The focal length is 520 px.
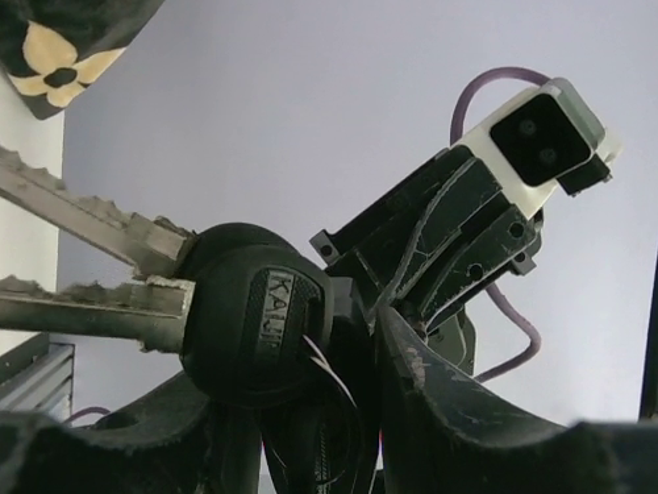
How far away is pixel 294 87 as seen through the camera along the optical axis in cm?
74.0

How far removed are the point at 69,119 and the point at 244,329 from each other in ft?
2.386

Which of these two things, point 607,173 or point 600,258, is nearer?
point 607,173

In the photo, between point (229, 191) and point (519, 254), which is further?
point (229, 191)

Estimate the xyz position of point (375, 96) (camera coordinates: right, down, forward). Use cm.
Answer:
(6.9, -22.1, 75.8)

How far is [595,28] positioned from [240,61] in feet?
1.816

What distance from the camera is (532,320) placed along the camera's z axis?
82.2 centimetres

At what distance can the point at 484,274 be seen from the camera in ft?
0.793

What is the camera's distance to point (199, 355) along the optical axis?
8.4 centimetres

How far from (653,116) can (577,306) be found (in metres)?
0.331

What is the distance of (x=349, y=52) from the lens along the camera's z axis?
0.748 m

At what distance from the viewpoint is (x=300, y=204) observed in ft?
2.476

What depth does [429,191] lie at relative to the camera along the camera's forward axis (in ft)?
0.848

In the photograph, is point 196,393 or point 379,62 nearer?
point 196,393

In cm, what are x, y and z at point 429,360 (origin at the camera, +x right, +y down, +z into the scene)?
(2.0, 2.3, 10.3)

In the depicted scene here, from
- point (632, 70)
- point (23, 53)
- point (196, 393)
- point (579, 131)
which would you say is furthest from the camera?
point (632, 70)

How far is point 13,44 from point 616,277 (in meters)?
0.872

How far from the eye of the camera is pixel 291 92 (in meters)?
0.740

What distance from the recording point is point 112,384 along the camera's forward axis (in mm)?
743

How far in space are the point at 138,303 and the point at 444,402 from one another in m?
0.050

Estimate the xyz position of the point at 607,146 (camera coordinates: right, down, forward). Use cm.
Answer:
(14.0, -5.0, 25.6)

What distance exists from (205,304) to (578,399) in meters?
0.912

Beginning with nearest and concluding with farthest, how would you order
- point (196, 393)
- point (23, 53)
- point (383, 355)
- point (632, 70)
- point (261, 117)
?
point (196, 393) → point (383, 355) → point (23, 53) → point (261, 117) → point (632, 70)
